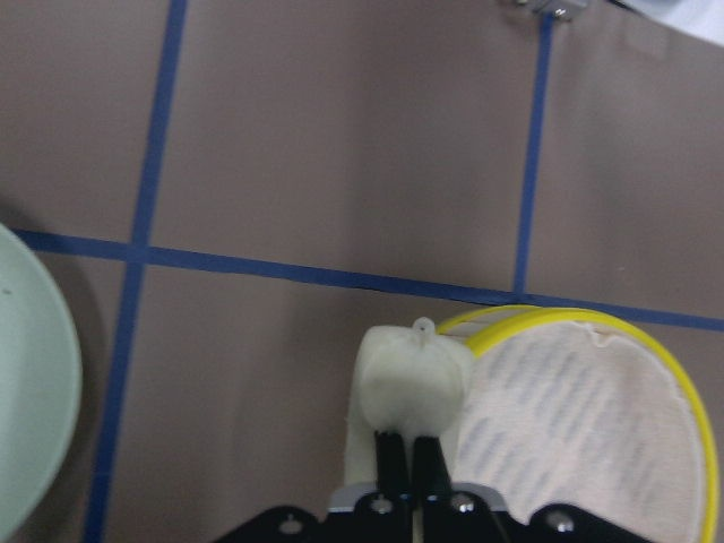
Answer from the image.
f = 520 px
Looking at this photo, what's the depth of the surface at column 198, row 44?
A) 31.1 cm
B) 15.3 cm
A) 31.1 cm
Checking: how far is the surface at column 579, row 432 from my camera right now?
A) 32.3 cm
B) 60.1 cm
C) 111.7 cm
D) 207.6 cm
A) 32.3 cm
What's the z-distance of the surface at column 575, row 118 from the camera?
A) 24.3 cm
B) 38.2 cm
B) 38.2 cm
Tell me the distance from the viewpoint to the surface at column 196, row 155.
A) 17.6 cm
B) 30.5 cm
B) 30.5 cm
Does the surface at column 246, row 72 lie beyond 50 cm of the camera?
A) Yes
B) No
B) No
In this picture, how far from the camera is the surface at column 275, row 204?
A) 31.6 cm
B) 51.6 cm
A) 31.6 cm
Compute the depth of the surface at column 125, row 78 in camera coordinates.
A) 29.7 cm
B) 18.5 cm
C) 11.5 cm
A) 29.7 cm
